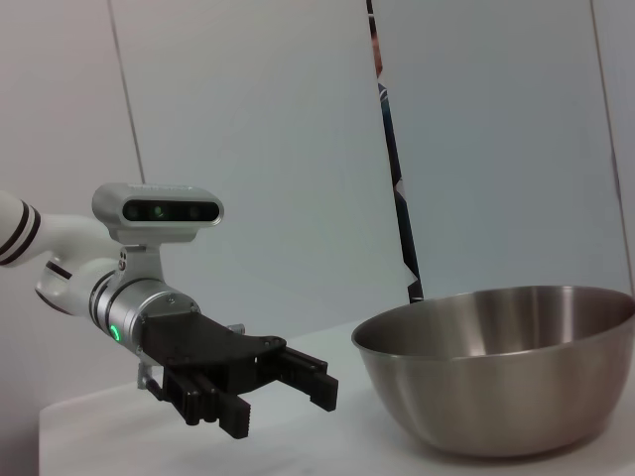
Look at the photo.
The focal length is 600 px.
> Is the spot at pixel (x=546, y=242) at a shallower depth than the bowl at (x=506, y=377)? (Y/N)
N
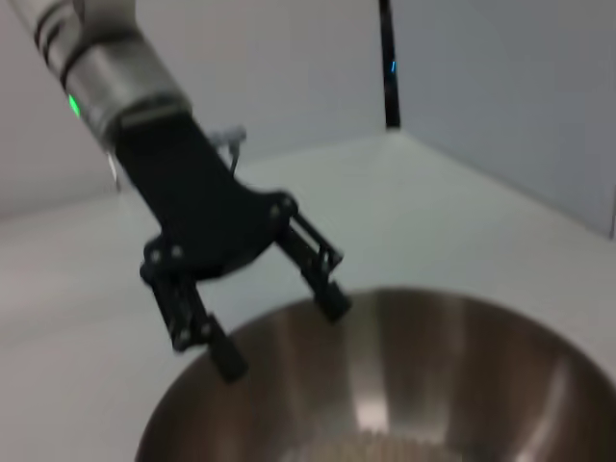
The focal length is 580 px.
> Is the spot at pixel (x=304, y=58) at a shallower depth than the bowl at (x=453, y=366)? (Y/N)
N
